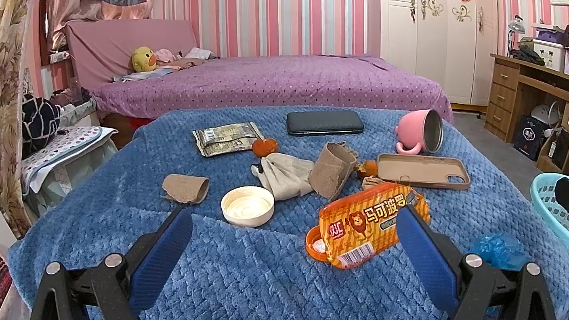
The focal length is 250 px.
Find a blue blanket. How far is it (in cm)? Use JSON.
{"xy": [253, 285], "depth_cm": 18.7}
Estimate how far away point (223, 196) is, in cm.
31.0
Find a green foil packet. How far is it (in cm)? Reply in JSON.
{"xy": [227, 138], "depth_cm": 44.7}
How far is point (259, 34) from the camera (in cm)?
289.9
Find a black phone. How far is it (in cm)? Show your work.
Location: (326, 123)
Opposite edges: (286, 124), (362, 121)
Size in the image = √((362 - 286)² + (124 - 121)²) = 76 px
Real size ≈ 15.6 cm
Distance = focal length · real size / size in the image = 250 · 15.6 / 76 = 51.3 cm
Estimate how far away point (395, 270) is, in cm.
19.3
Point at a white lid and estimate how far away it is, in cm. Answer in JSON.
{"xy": [247, 205], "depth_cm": 28.0}
